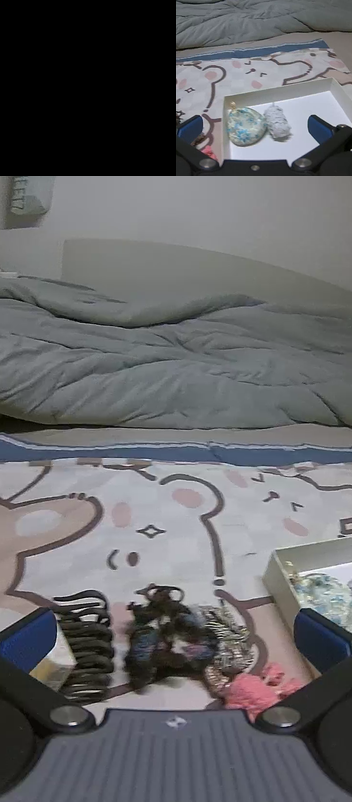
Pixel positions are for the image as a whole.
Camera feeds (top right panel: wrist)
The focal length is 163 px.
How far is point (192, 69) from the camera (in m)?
0.587
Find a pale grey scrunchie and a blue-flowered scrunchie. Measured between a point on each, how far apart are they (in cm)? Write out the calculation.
Pale grey scrunchie: pixel (278, 124), depth: about 34.0 cm
Blue-flowered scrunchie: pixel (247, 126), depth: about 35.6 cm
Offset across the image: about 6.8 cm
Depth offset = 35.6 - 34.0 = 1.6 cm
Total distance = sqrt(offset across the image^2 + depth offset^2) = sqrt(6.8^2 + 1.6^2) = 7.0 cm
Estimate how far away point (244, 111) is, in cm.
38.5
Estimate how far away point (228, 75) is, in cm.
55.6
